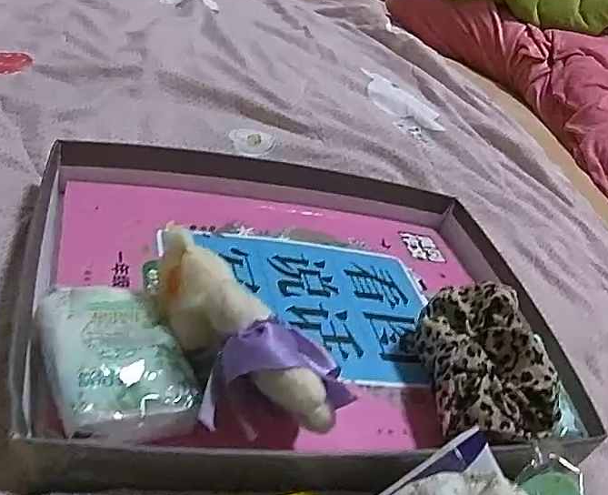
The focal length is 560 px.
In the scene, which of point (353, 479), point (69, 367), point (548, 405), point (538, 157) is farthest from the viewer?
point (538, 157)

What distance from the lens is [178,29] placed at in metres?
0.598

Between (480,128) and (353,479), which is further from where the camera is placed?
(480,128)

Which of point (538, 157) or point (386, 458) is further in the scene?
point (538, 157)

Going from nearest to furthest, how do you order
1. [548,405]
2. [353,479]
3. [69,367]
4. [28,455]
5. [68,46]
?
1. [28,455]
2. [69,367]
3. [353,479]
4. [548,405]
5. [68,46]

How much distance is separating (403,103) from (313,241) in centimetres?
32.1

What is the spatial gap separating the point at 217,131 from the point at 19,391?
0.303 metres

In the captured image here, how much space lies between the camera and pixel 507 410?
246 millimetres

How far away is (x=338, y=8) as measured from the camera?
3.058 feet

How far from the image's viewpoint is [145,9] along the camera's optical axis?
625 millimetres

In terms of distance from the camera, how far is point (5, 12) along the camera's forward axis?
52.7 cm

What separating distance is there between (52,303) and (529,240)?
16.65 inches

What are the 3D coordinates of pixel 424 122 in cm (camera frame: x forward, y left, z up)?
(60.5, -13.9, 14.1)

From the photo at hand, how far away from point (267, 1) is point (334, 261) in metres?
0.629

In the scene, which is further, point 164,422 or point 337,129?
point 337,129

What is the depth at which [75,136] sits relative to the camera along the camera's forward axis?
37.8 cm

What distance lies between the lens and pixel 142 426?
7.59 inches

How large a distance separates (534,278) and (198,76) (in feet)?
1.130

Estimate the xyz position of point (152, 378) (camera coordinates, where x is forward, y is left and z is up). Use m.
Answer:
(0.204, 0.058, -0.050)

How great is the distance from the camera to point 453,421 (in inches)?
9.88

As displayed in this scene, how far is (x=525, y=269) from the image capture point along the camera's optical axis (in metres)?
0.455

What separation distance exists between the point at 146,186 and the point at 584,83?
0.888m

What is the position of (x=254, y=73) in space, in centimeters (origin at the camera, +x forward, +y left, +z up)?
(56.0, 4.2, 18.1)
